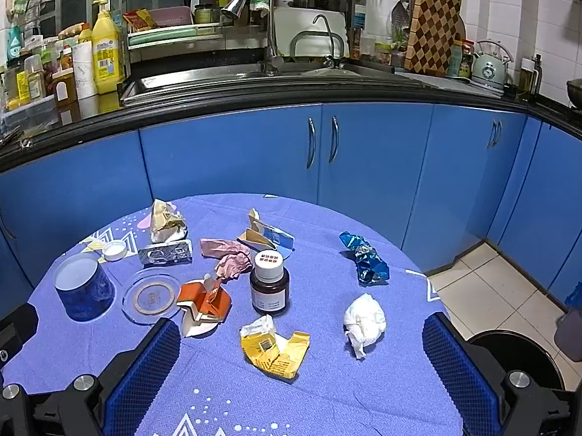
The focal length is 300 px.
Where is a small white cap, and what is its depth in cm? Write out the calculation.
Pixel: (269, 262)
Edge pixels: (269, 250), (269, 283)
Span in the image = 283 − 250 = 33 px
Real span ≈ 3.4 cm
Depth = focal length × real span / span in the image = 300 × 3.4 / 33 = 30.9 cm
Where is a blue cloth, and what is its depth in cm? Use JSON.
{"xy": [370, 434], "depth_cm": 22.2}
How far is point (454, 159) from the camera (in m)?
0.894
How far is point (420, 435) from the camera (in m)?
0.216
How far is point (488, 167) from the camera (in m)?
1.040
